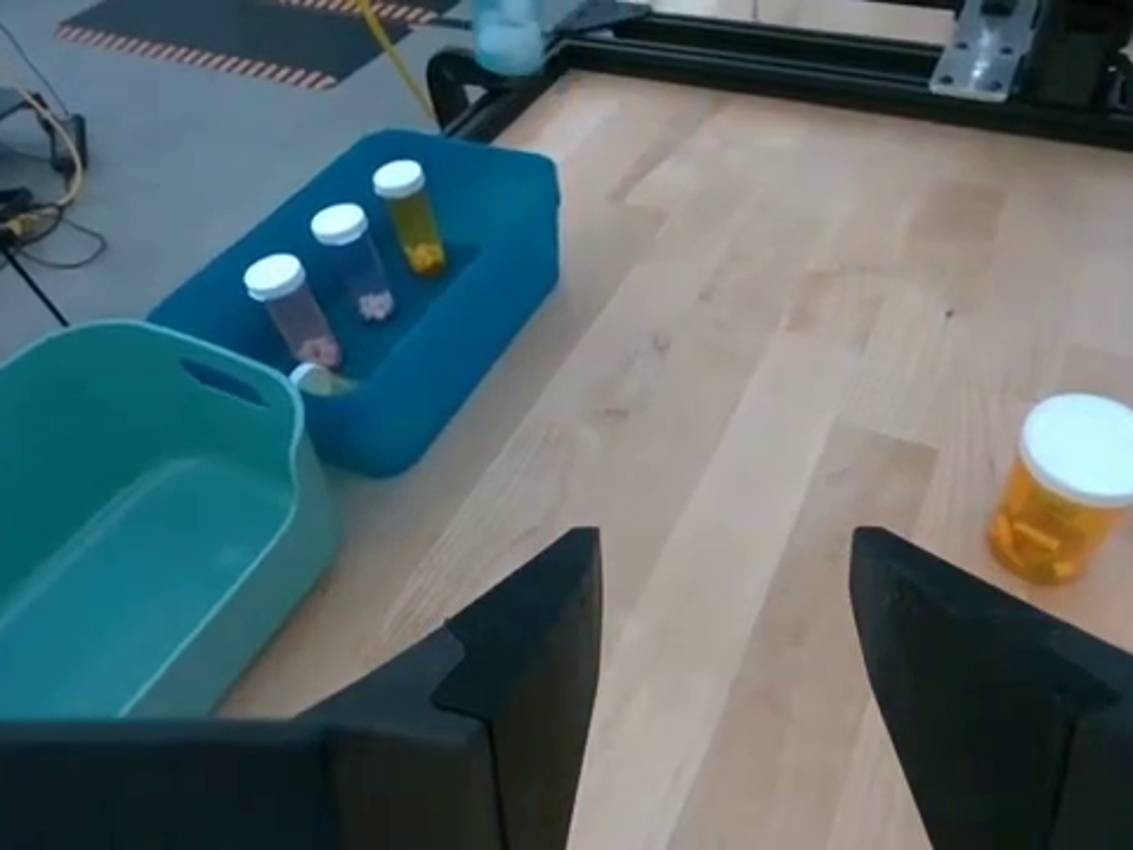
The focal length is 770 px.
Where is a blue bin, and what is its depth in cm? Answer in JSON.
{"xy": [421, 357], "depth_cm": 33.4}
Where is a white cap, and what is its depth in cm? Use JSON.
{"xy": [1091, 447], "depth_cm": 25.9}
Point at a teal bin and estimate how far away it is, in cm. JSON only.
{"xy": [116, 508], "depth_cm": 34.7}
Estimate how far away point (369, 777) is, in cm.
4.1
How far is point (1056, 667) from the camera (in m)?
0.065
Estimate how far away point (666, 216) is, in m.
0.472
